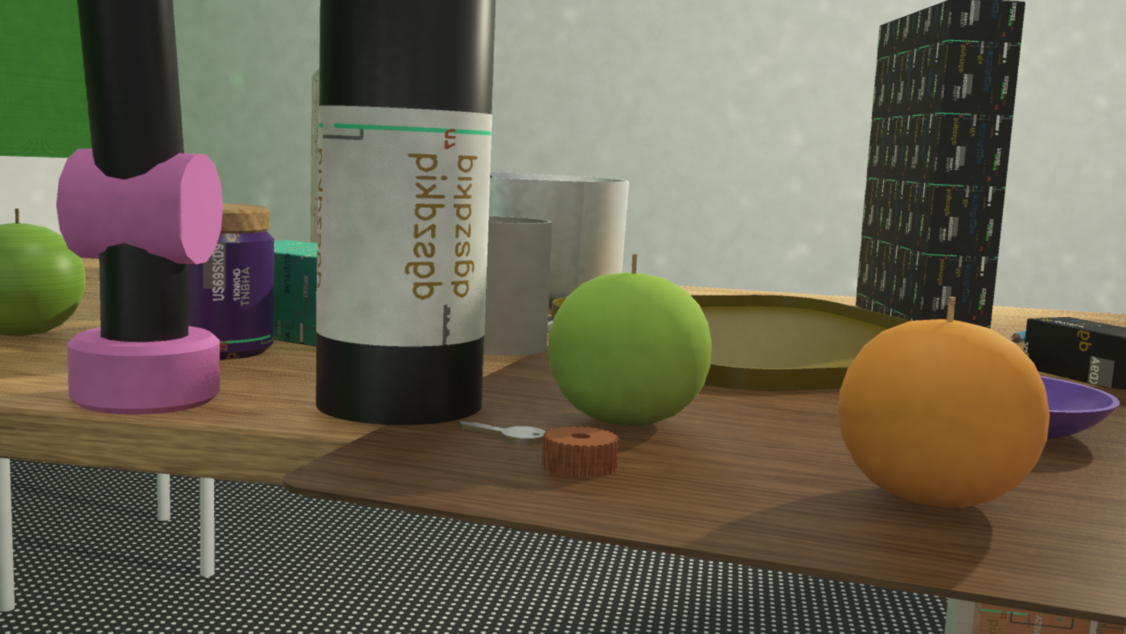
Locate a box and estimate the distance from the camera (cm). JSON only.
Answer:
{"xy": [939, 160], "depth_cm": 87.7}

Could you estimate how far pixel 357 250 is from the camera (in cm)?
53.1

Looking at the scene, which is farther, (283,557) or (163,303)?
(283,557)

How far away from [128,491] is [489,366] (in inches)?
93.79

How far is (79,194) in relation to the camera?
1.773 feet

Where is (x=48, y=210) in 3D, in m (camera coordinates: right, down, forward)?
(-1.120, -0.232, 2.370)

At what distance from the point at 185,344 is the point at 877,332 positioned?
21.87 inches

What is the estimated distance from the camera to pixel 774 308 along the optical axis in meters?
0.999

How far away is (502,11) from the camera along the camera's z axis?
13.922 ft

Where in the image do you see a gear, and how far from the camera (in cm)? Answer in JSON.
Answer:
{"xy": [580, 451], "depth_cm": 46.7}

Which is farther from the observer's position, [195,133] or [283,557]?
[195,133]

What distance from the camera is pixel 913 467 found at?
1.393ft

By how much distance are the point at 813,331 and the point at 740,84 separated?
3.373 meters

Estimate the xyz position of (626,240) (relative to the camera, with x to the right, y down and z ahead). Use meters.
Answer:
(0.251, -0.298, 4.269)

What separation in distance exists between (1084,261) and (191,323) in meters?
3.886

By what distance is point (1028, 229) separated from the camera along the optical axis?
395.7 centimetres

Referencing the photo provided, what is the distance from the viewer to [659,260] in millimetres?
4253

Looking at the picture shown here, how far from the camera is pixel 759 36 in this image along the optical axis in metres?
4.057
